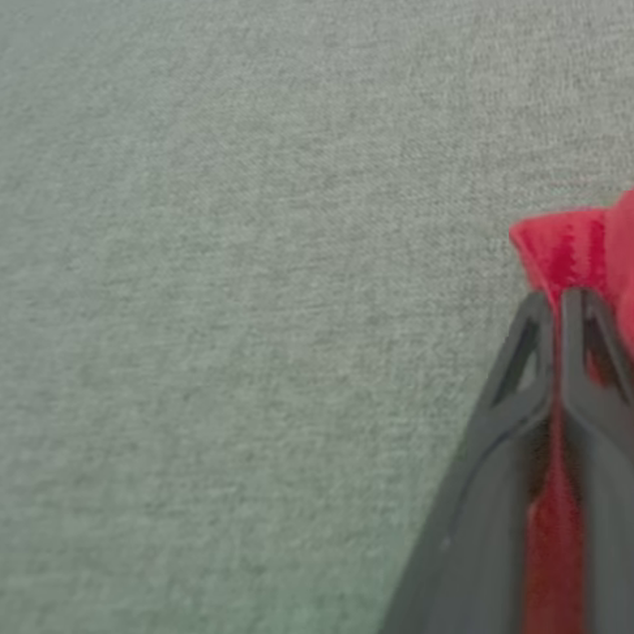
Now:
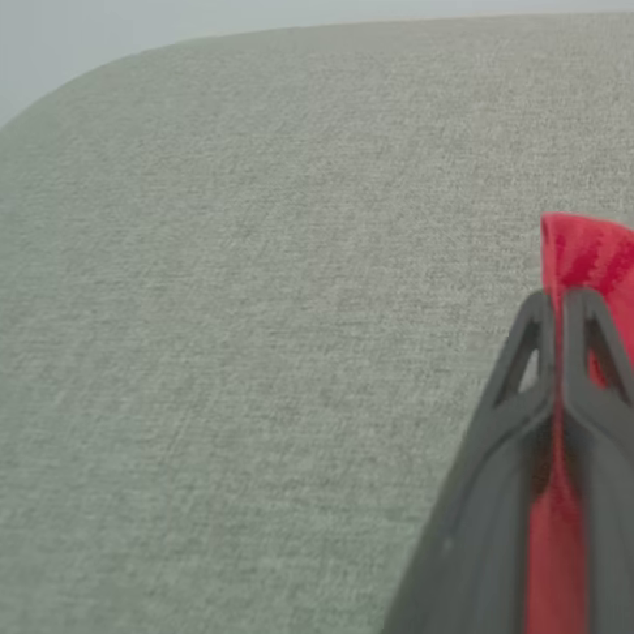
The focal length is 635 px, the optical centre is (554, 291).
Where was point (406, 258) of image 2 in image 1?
[197, 190]
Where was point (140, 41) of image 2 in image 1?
out of view
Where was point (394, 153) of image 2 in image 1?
[196, 65]
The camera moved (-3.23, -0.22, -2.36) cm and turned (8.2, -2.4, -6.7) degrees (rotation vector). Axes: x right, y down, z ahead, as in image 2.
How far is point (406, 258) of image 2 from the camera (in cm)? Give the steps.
Same point in image 1: (197, 190)
Lens distortion: small
Without the rotation = (197, 190) rotated by (-8.2, 2.4, 6.7) degrees = (245, 245)
Parallax in x = 245 - 406 = -161 px
Pixels from centre = 245 - 554 = -309 px
Depth = (focal length · move right - pixels from centre · move ahead) / parallax = (635 · (-3.23) - (-309) · (-2.36)) / (-161) = (-2051.05 - 729.24) / (-161) = -2780.29 / (-161) = 17.3 cm
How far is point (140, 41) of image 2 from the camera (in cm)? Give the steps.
Same point in image 1: out of view, so can't triangulate
Depth ≈ 49.5 cm
